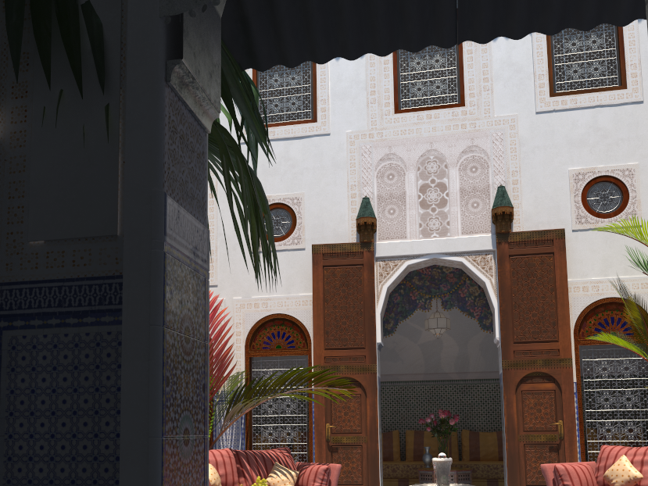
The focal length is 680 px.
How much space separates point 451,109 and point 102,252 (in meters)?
5.35

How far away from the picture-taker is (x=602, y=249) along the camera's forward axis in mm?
6105

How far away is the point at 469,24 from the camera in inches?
99.3

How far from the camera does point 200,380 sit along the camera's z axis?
1586 millimetres

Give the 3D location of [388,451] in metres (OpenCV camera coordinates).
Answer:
(0.78, 2.45, 7.88)

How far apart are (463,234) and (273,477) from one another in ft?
9.15

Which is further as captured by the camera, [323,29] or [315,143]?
[315,143]

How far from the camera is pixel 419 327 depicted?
27.8 ft

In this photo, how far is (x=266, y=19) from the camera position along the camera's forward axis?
100 inches

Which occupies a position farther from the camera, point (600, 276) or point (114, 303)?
point (600, 276)

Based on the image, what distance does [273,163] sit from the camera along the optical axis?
270 inches

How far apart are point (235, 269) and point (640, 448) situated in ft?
12.5

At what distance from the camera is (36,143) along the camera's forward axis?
189 centimetres

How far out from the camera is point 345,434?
5.96 m

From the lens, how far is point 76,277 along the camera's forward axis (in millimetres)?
1769

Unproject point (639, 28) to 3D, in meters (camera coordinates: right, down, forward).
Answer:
(2.79, -1.86, 6.58)

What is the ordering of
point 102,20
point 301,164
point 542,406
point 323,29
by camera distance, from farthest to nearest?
1. point 301,164
2. point 542,406
3. point 323,29
4. point 102,20

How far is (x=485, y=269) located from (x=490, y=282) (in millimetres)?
130

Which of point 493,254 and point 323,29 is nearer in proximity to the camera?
point 323,29

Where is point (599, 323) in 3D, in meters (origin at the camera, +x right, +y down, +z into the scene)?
(2.37, 0.70, 5.96)

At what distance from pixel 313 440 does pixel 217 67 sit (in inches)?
189

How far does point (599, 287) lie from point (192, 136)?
202 inches

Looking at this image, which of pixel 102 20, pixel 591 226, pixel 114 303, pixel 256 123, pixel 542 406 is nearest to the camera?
pixel 114 303
